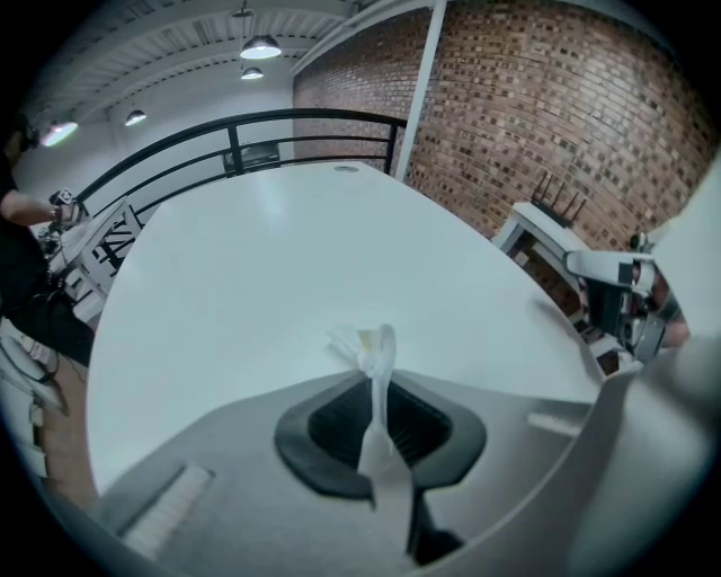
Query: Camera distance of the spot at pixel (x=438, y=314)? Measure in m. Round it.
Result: 0.15 m
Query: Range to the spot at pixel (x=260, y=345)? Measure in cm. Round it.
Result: 11 cm
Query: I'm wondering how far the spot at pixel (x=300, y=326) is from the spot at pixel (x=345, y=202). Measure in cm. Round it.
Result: 23 cm
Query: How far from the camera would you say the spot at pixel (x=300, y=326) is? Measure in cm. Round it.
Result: 13 cm
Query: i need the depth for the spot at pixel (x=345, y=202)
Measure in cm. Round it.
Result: 27 cm
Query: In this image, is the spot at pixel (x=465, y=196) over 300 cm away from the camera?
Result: no
